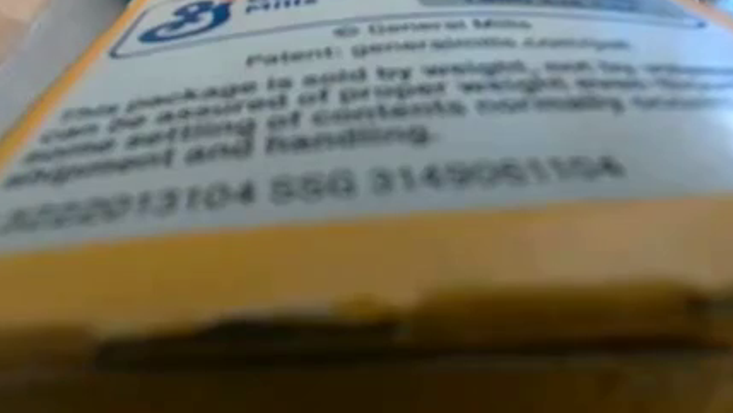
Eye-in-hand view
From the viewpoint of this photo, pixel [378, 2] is 7.3 cm away.
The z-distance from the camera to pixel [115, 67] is 6.7 cm.
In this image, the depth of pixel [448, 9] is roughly 7.1 cm.
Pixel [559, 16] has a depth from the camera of 7.0 cm.
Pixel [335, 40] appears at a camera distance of 6.6 cm.
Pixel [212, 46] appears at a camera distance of 6.8 cm.
